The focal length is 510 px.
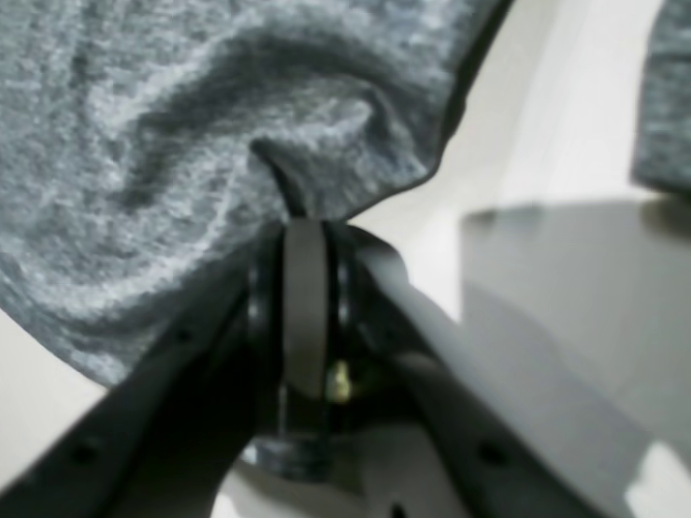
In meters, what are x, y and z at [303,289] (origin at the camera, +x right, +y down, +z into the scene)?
(-0.008, 0.006, 0.096)

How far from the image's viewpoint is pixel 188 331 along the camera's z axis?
0.286 feet

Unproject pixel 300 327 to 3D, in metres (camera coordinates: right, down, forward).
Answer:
(-0.008, 0.013, 0.093)

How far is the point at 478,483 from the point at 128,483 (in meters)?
0.041

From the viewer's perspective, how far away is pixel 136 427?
64mm

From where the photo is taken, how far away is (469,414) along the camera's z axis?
0.071 metres

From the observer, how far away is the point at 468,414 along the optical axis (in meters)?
0.071

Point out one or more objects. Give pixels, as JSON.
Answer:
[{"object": "cloth", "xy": [115, 123]}]

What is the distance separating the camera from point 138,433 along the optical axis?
0.207 feet

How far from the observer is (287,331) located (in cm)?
9.3

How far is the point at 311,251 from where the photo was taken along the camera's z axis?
101mm

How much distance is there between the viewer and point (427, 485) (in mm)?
68
